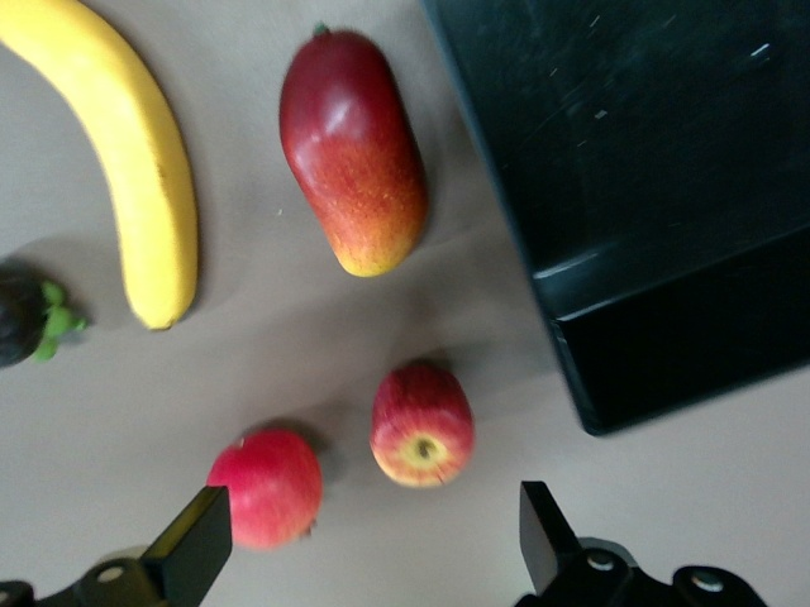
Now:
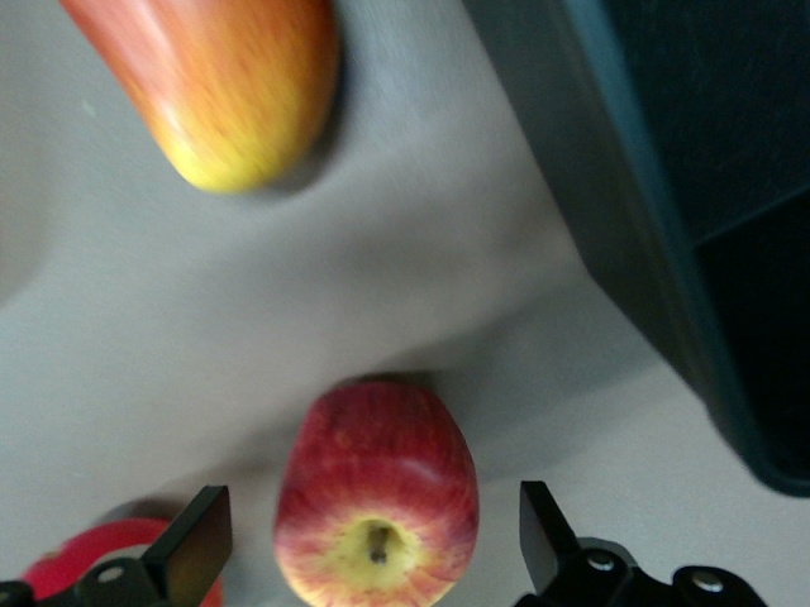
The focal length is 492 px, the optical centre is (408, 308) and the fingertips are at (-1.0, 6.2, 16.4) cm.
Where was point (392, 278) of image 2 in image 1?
[435, 311]
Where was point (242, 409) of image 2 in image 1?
[342, 373]
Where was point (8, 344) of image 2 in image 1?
[214, 330]
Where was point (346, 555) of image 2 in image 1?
[409, 453]
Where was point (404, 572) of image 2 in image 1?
[435, 461]
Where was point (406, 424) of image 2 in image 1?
[442, 392]
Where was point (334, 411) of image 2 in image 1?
[404, 383]
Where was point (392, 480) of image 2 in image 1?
[436, 420]
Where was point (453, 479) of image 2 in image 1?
[463, 421]
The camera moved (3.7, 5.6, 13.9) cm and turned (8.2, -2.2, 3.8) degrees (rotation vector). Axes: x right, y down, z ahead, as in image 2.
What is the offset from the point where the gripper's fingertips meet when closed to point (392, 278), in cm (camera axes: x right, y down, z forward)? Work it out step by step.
In image 1: (435, 311)
Lens distortion: small
Without the rotation = (435, 311) rotated by (-8.2, 2.2, -3.8) degrees = (457, 380)
Disparity in y = 380 - 278 = 102 px
Pixels from centre = 380 - 308 = 72 px
Depth = (focal length * move down - pixels from centre * move ahead) / disparity = (492 * 5.6 - 72 * 13.9) / 102 = (2755.2 - 1000.8) / 102 = 1754.4 / 102 = 17.2 cm
Right of the camera = (x - centre x) * depth / focal length = (392 - 408) * 17.2 / 492 = -0.6 cm
Down from the camera = (y - centre y) * depth / focal length = (278 - 308) * 17.2 / 492 = -1.0 cm
Offset = (right, down, depth) - fingertips = (-0.6, -1.0, 17.2) - (-1.0, 6.2, 16.4) = (0.4, -7.2, 0.8) cm
Between the fingers? no
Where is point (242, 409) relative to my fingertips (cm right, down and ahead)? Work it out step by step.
In image 1: (342, 373)
Lens distortion: small
Without the rotation = (342, 373) rotated by (-8.2, 2.2, -3.8) degrees = (366, 450)
Disparity in x = 366 - 242 = 124 px
Pixels from centre = 366 - 408 = -42 px
Depth = (focal length * move right - pixels from centre * move ahead) / disparity = (492 * 3.7 - (-42) * 13.9) / 124 = (1820.4 - (-583.8)) / 124 = 2404.2 / 124 = 19.4 cm
Right of the camera = (x - centre x) * depth / focal length = (242 - 408) * 19.4 / 492 = -6.5 cm
Down from the camera = (y - centre y) * depth / focal length = (409 - 308) * 19.4 / 492 = 4.0 cm
Offset = (right, down, depth) - fingertips = (-6.5, 4.0, 19.4) - (-1.0, 6.2, 16.4) = (-5.5, -2.2, 3.0) cm
Between the fingers? no
